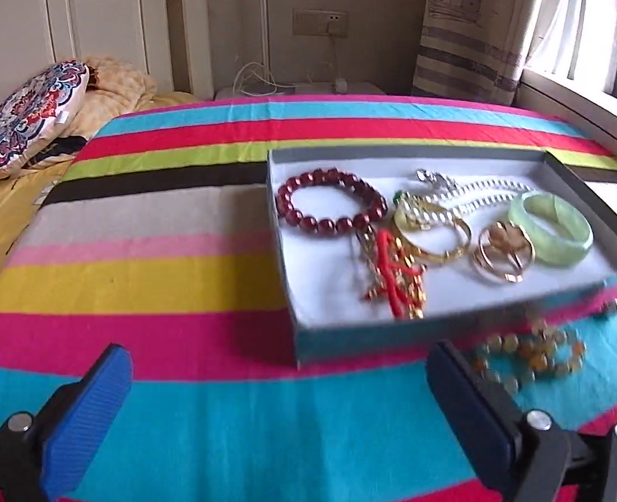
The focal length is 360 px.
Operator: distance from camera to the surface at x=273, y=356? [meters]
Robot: 0.170 meters
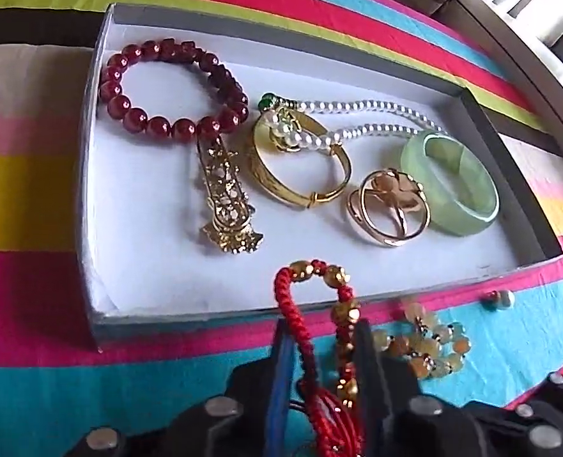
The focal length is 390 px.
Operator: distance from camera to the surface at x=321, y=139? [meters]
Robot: 0.209 meters
